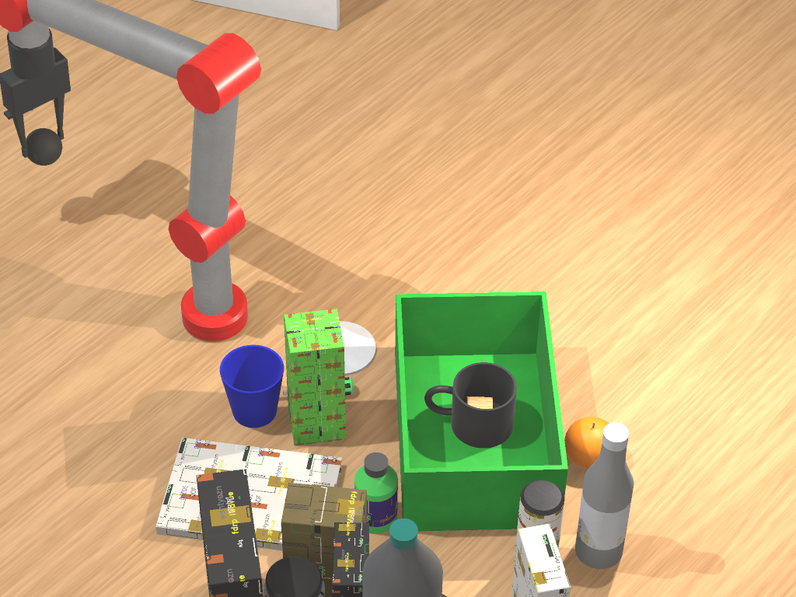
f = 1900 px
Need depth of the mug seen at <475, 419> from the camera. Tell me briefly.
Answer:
Relative to the camera, the mug seen at <475, 419> sits at a depth of 2.45 metres.
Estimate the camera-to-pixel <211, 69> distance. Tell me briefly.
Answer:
Pixel <211, 69> sits 2.25 metres from the camera.
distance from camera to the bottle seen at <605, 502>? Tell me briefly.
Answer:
The estimated depth of the bottle seen at <605, 502> from the camera is 2.26 metres.
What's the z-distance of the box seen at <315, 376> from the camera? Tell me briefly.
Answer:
The distance from the camera to the box seen at <315, 376> is 2.40 metres.
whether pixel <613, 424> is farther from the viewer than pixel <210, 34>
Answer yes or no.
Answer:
No.
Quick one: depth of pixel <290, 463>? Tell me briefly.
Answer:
The range from the camera to pixel <290, 463> is 2.45 metres.
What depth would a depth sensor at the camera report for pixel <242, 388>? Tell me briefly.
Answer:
Pixel <242, 388> is at a depth of 2.53 metres.
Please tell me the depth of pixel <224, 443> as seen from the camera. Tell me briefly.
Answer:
The distance between the lens and pixel <224, 443> is 2.47 metres.
